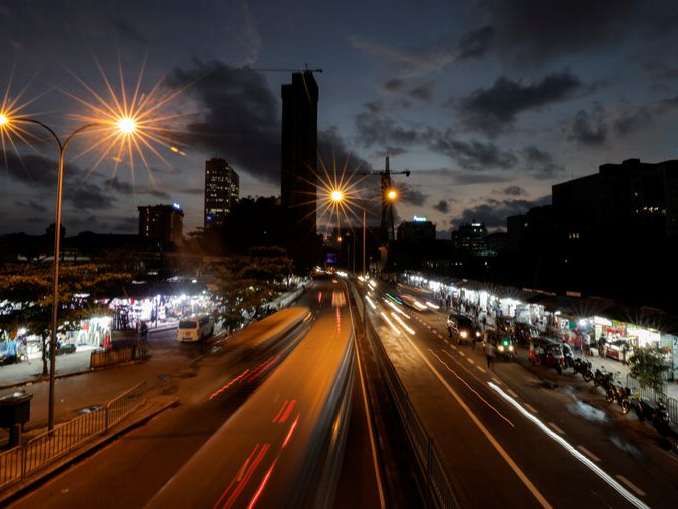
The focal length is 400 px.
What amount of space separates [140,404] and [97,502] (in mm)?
6520

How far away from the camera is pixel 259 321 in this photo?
34.8 meters

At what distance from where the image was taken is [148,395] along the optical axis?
16.7m

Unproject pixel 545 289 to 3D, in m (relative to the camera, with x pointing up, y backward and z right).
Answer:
(-3.37, -38.06, 19.81)

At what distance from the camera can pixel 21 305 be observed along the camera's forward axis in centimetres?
1723

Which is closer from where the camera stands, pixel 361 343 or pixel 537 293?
pixel 361 343

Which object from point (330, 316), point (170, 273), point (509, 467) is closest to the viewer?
point (509, 467)

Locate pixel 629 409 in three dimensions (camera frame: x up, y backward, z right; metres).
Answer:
(-5.70, -14.48, 10.67)

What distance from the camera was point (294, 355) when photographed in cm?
2112

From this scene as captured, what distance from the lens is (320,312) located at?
44364 millimetres

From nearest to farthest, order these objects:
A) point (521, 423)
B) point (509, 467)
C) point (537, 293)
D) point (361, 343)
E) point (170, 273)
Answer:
point (509, 467)
point (521, 423)
point (361, 343)
point (537, 293)
point (170, 273)

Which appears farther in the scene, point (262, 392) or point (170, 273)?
point (170, 273)

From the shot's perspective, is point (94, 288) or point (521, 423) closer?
point (521, 423)

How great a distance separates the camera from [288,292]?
59.0 m

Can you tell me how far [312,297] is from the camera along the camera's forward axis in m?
61.6

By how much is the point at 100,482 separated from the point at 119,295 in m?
20.5

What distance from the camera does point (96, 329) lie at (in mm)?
24951

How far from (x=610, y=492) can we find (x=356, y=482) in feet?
19.9

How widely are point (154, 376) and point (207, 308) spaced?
1867 cm

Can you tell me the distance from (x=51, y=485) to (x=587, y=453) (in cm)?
1417

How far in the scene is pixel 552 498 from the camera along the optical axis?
30.1ft

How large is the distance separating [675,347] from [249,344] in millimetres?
22789

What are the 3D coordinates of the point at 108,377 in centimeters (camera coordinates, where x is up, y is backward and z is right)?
(-570, -1882, -1064)
